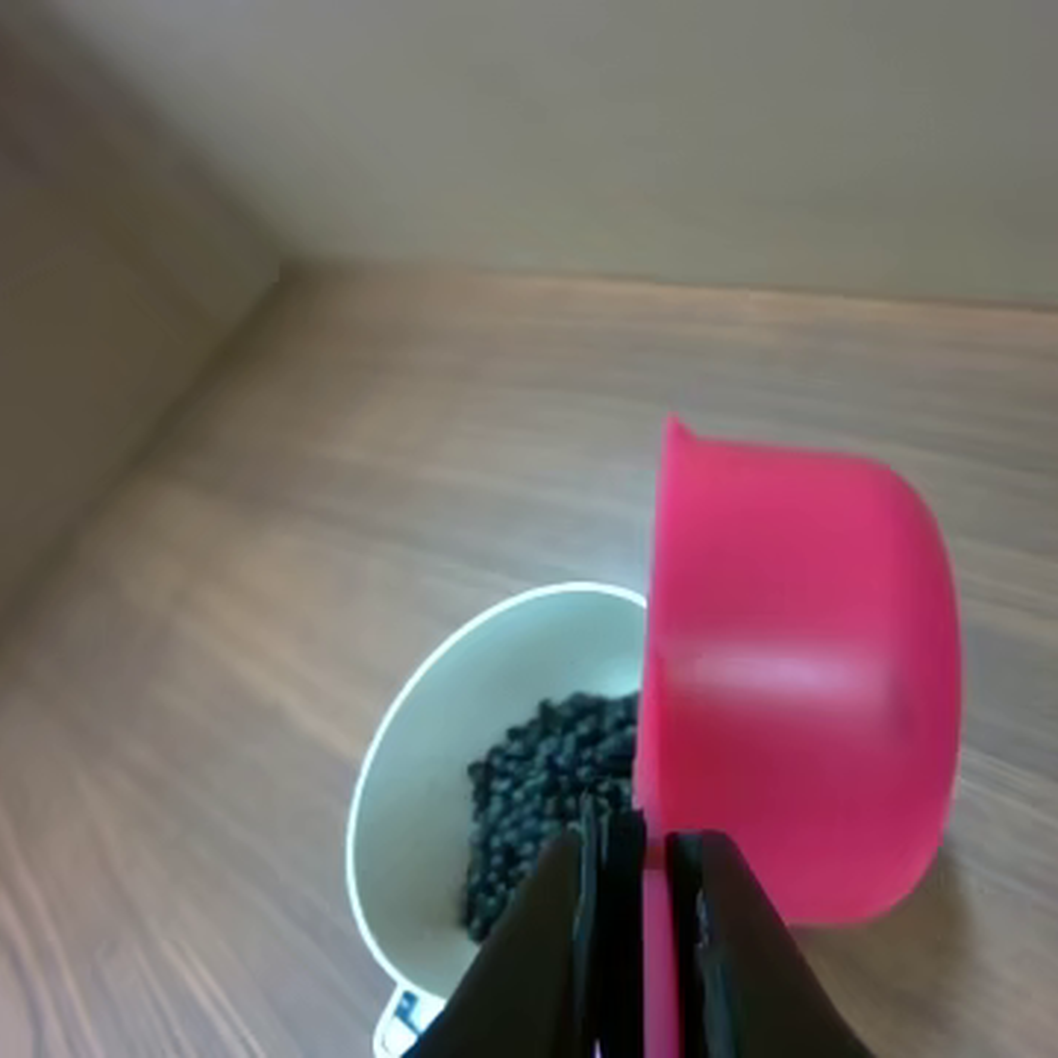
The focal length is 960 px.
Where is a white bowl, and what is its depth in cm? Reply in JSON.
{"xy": [553, 645], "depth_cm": 43.1}
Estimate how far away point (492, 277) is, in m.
0.798
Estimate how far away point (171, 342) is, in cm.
96.4
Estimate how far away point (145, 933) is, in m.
0.575
